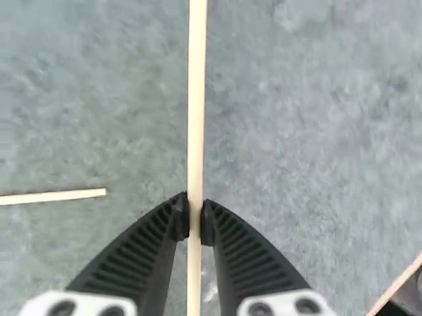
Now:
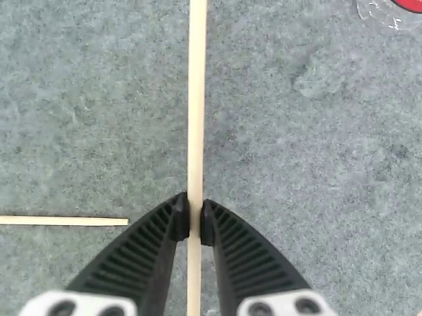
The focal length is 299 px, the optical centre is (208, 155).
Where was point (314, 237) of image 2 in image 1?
[305, 187]
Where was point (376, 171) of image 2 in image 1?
[373, 108]
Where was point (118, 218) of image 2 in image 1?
[96, 188]
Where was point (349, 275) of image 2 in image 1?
[345, 222]
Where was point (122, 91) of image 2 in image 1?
[78, 48]
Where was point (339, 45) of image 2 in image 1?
out of view
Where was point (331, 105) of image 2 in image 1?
[319, 37]
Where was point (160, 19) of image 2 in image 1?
out of view
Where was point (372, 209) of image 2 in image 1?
[369, 150]
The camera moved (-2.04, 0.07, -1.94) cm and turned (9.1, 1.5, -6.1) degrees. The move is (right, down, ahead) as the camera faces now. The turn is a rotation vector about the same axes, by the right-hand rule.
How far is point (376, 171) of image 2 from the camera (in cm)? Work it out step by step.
Same point in image 1: (373, 108)
Lens distortion: small
With the camera's turn undone = (373, 108) rotated by (-9.1, -1.5, 6.1) degrees = (363, 173)
Disparity in x = 363 - 376 = -13 px
Pixels from centre = 363 - 208 = 155 px
Depth = (focal length * move right - pixels from centre * move ahead) / disparity = (299 * (-2.04) - 155 * (-1.94)) / (-13) = (-609.96 - (-300.7)) / (-13) = -309.26 / (-13) = 23.8 cm
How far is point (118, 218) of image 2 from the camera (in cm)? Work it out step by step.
Same point in image 1: (96, 188)
Lens distortion: small
With the camera's turn undone = (96, 188) rotated by (-9.1, -1.5, 6.1) degrees = (78, 225)
Disparity in x = 78 - 118 = -40 px
Pixels from centre = 78 - 208 = -130 px
Depth = (focal length * move right - pixels from centre * move ahead) / disparity = (299 * (-2.04) - (-130) * (-1.94)) / (-40) = (-609.96 - 252.2) / (-40) = -862.16 / (-40) = 21.6 cm
